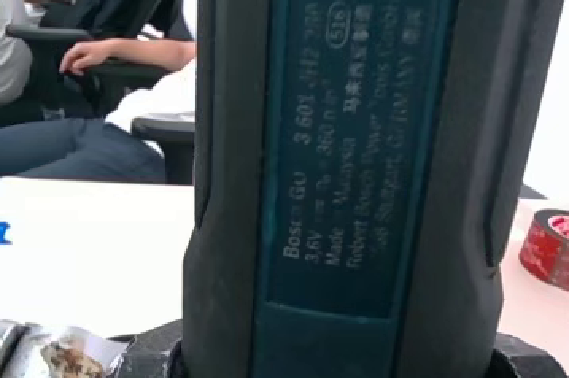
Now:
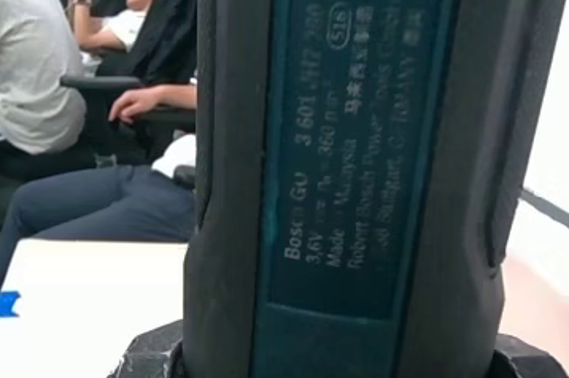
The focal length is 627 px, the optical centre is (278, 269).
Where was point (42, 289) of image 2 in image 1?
[27, 222]
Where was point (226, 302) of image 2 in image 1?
on the gripper
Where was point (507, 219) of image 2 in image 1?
on the gripper
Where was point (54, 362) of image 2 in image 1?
[49, 283]
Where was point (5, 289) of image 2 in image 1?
out of view
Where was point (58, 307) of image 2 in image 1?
[45, 237]
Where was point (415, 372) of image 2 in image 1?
on the gripper
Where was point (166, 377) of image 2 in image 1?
on the gripper
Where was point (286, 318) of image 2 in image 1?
on the gripper
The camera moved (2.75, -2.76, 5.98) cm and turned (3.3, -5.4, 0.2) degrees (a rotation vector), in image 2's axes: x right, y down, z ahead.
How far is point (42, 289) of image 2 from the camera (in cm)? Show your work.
Match in image 1: (27, 222)
Lens distortion: small
Without the rotation = (27, 222) rotated by (-3.3, 5.4, -0.2) degrees = (94, 260)
Disparity in x = 94 - 42 = 52 px
Pixels from centre = 94 - 278 = -184 px
Depth = (focal length * move right - pixels from centre * move ahead) / disparity = (627 * 2.75 - (-184) * 5.98) / 52 = (1724.25 - (-1100.32)) / 52 = 2824.57 / 52 = 54.3 cm
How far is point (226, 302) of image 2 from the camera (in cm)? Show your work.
Match in image 1: it moves with the camera, so can't triangulate
Estimated depth ~ 6.5 cm
